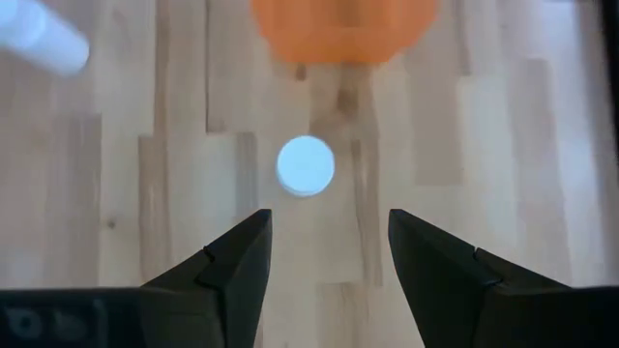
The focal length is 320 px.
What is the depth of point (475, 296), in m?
0.063
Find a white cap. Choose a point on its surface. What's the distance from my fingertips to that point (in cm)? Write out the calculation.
Where the fingertips would meet: pixel (337, 226), depth ≈ 10.9 cm
White cap: pixel (306, 159), depth ≈ 20.2 cm
Ahead = object depth - fingertip depth = 20.2 - 10.9 = 9.3 cm
Right of the fingertips ≈ -1.1 cm
Down from the fingertips ≈ -2.7 cm
Straight-line distance = √(ahead² + right² + down²) = √(9.3² + (-1.1)² + (-2.7)²) = 9.7 cm
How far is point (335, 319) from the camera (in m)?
0.266
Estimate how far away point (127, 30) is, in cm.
27.8
